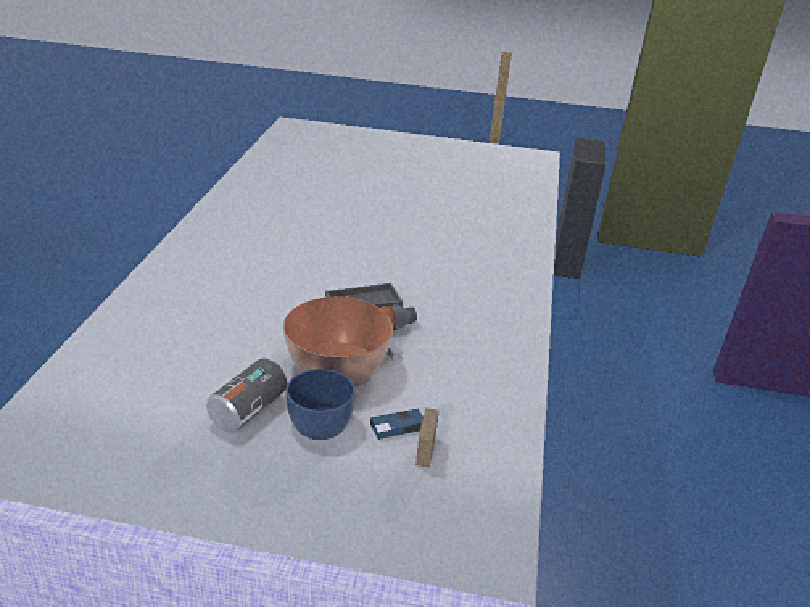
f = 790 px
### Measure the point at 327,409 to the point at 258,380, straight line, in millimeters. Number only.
120

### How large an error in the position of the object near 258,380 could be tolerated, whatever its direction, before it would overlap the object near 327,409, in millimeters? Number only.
24

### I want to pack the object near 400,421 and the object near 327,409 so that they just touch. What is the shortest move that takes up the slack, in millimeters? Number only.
30

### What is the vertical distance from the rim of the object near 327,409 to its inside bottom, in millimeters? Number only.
59

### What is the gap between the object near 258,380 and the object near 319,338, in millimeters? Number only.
32

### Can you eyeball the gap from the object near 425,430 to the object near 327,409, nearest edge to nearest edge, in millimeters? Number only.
107

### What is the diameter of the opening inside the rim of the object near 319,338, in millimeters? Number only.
177

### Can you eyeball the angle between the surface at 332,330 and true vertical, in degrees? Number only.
23

